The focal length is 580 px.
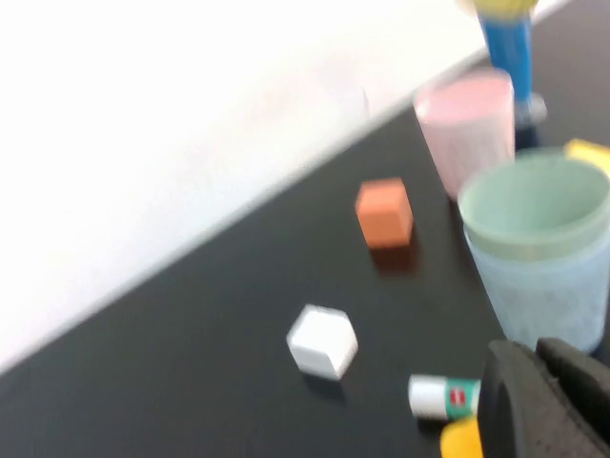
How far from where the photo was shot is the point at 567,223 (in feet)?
1.124

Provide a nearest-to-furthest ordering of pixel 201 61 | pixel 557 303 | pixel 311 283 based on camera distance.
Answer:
pixel 557 303
pixel 311 283
pixel 201 61

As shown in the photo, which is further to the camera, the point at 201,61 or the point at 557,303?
the point at 201,61

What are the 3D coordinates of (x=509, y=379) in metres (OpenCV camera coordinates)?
(0.033, 0.024, 0.097)

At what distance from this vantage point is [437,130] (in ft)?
1.523

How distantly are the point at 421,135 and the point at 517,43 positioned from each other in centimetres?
15.5

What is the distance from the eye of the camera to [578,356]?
0.105 metres

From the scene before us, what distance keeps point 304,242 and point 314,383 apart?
180mm

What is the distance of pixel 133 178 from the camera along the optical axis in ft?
1.855

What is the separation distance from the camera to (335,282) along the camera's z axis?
0.489 meters

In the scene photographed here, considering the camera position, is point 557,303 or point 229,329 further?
point 229,329

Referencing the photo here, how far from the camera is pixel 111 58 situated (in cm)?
51.9

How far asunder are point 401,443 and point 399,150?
14.91 inches

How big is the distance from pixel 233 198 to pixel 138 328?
0.178 metres

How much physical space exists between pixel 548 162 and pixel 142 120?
0.371 meters

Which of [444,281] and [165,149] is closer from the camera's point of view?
[444,281]

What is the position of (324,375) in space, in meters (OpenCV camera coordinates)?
(0.012, 0.099, 0.407)

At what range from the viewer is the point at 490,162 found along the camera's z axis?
47.7 centimetres

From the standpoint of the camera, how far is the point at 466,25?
742mm

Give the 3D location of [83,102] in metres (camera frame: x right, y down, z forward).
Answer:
(-0.198, -0.117, 0.518)

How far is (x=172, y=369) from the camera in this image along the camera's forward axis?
0.465 metres

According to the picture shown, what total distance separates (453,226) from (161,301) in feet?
0.914

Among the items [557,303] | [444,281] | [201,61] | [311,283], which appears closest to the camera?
[557,303]
